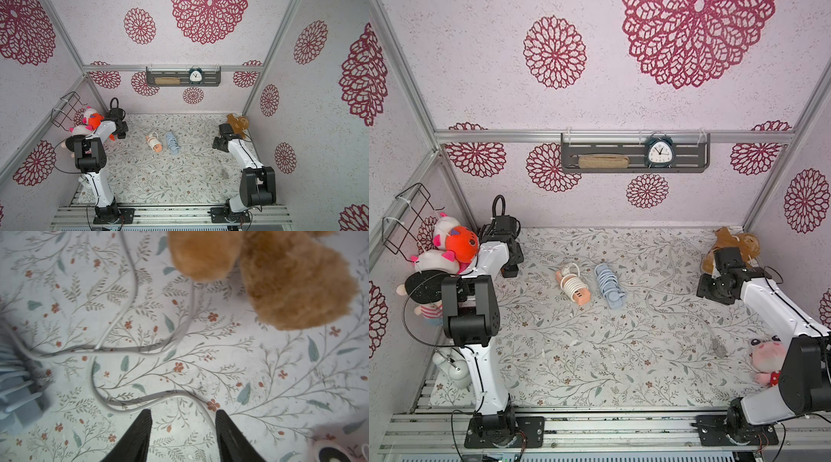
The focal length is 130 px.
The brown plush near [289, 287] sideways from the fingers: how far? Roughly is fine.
right: 8 cm
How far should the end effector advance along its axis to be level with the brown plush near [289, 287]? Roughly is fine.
~5 cm
